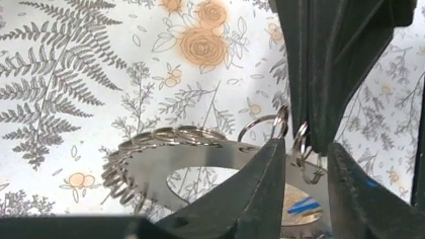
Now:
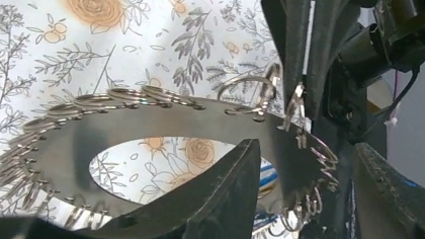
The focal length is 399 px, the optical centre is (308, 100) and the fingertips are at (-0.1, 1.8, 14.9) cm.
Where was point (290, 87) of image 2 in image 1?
[296, 127]
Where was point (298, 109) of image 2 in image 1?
[301, 146]
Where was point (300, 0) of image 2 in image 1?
[296, 47]
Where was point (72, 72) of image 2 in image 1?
[186, 109]
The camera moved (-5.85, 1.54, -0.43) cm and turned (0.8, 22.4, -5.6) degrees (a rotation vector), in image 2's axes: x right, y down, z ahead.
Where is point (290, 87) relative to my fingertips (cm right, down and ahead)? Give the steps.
In image 1: (296, 127)
Lens distortion: small
Without the rotation = (296, 127) rotated by (-0.8, -22.4, 5.6) degrees = (126, 126)
Shift in x = 126 - 290 = -164 px
Pixels from centre = 126 - 308 = -182 px
Depth = (focal length * move right - pixels from centre * move ahead) / shift = (399 * (-5.85) - (-182) * (-0.43)) / (-164) = (-2334.15 - 78.26) / (-164) = -2412.41 / (-164) = 14.7 cm
Right of the camera = (x - centre x) * depth / focal length = (290 - 308) * 14.7 / 399 = -0.7 cm
Down from the camera = (y - centre y) * depth / focal length = (87 - 100) * 14.7 / 399 = -0.5 cm
From the fingertips = (right, down, depth) - fingertips = (-0.7, -0.5, 14.7) - (-0.1, 1.8, 14.9) = (-0.6, -2.3, -0.2) cm
Is that point where the fingertips would close? no
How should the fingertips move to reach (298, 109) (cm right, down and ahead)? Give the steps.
In image 1: (301, 146)
Lens distortion: small
Without the rotation = (301, 146) rotated by (-0.8, -22.4, 5.6) degrees = (130, 147)
Shift in x = 130 - 298 = -168 px
Pixels from centre = 130 - 308 = -178 px
Depth = (focal length * move right - pixels from centre * move ahead) / shift = (399 * (-5.85) - (-178) * (-0.43)) / (-168) = (-2334.15 - 76.54) / (-168) = -2410.69 / (-168) = 14.3 cm
Right of the camera = (x - centre x) * depth / focal length = (298 - 308) * 14.3 / 399 = -0.4 cm
Down from the camera = (y - centre y) * depth / focal length = (109 - 100) * 14.3 / 399 = 0.3 cm
From the fingertips = (right, down, depth) - fingertips = (-0.4, 0.3, 14.3) - (-0.1, 1.8, 14.9) = (-0.3, -1.5, -0.6) cm
Is that point where the fingertips would close? maybe
